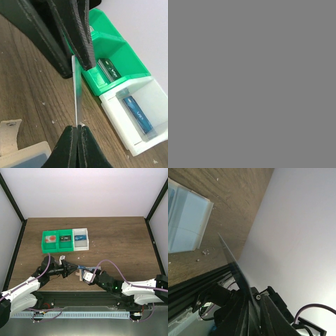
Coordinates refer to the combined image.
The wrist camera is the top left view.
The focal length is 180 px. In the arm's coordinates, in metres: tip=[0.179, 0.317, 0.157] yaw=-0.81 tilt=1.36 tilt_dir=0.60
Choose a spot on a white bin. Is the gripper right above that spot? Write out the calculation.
White bin: pixel (151, 116)
Where the gripper would land: (76, 136)
Gap right in the picture ≈ 0.319 m
Gap up in the picture ≈ 0.219 m
Picture right, in the arm's axes = (cos(yaw), sin(yaw)) = (cos(-0.81), sin(-0.81)) = (0.689, -0.724)
Picture up, in the arm's axes = (-sin(yaw), cos(yaw)) = (0.724, 0.689)
Move = gap right × picture right + gap up × picture up = 0.319 × (0.689, -0.724) + 0.219 × (0.724, 0.689) = (0.378, -0.080) m
Goal = tip + move = (0.179, 0.317) + (0.378, -0.080) = (0.557, 0.237) m
Distance to move = √(0.378² + (-0.080)²) = 0.386 m
Lined up (within 0.02 m)? 0.386 ≥ 0.02, so no
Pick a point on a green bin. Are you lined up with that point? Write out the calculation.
Green bin: pixel (117, 52)
Where the gripper would land: (76, 136)
Gap right in the picture ≈ 0.208 m
Gap up in the picture ≈ 0.371 m
Picture right, in the arm's axes = (cos(yaw), sin(yaw)) = (cos(-0.81), sin(-0.81)) = (0.689, -0.724)
Picture up, in the arm's axes = (-sin(yaw), cos(yaw)) = (0.724, 0.689)
Move = gap right × picture right + gap up × picture up = 0.208 × (0.689, -0.724) + 0.371 × (0.724, 0.689) = (0.412, 0.105) m
Goal = tip + move = (0.179, 0.317) + (0.412, 0.105) = (0.591, 0.422) m
Distance to move = √(0.412² + 0.105²) = 0.425 m
Lined up (within 0.02 m)? 0.425 ≥ 0.02, so no
